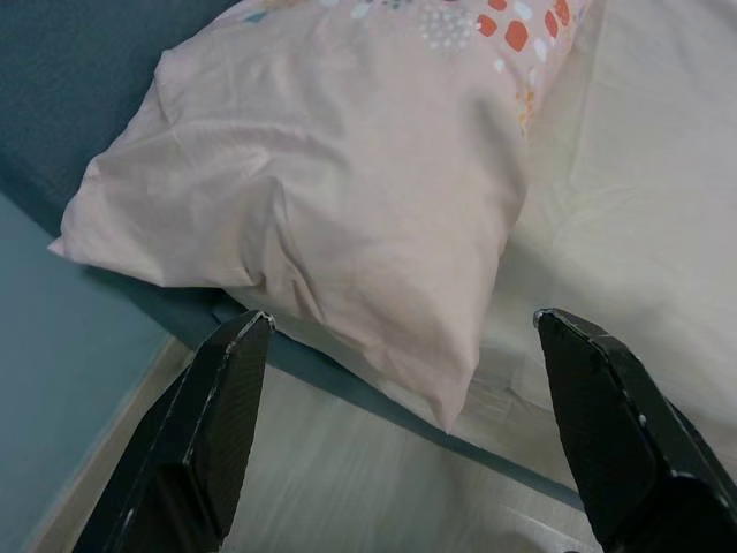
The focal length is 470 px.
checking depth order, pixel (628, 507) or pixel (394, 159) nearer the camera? Pixel (628, 507).
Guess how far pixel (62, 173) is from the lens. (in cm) 38.3 centimeters.
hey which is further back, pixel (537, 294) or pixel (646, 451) Pixel (537, 294).
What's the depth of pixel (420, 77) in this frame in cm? 36.8 centimeters.
